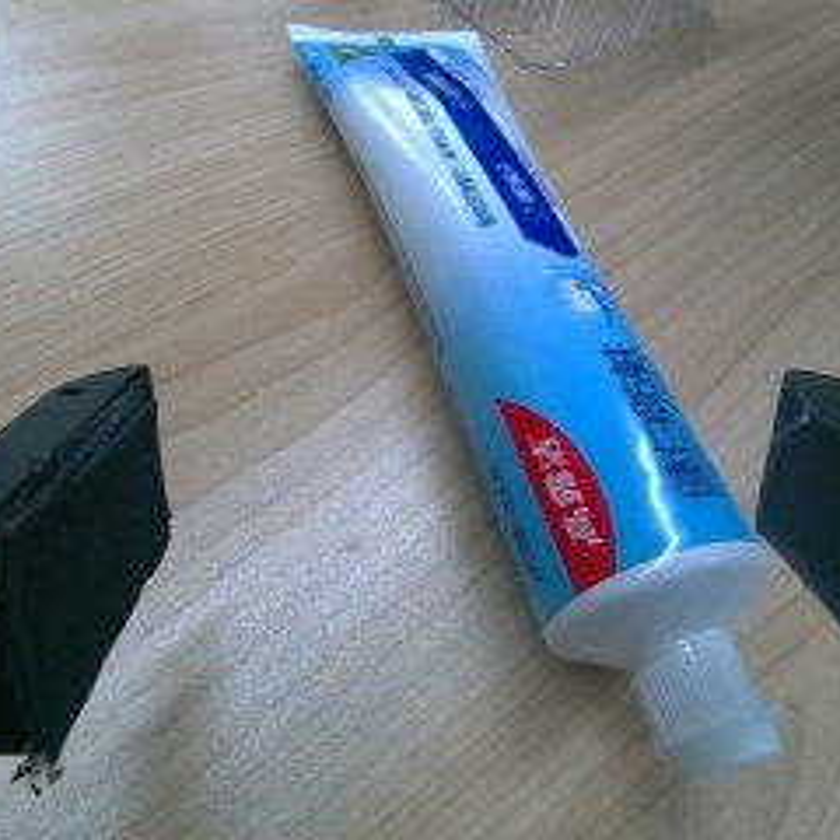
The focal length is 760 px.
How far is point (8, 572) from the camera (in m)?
0.066
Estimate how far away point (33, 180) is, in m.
0.183
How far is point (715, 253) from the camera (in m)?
0.207
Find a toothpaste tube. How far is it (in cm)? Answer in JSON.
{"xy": [635, 551], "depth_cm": 11.2}
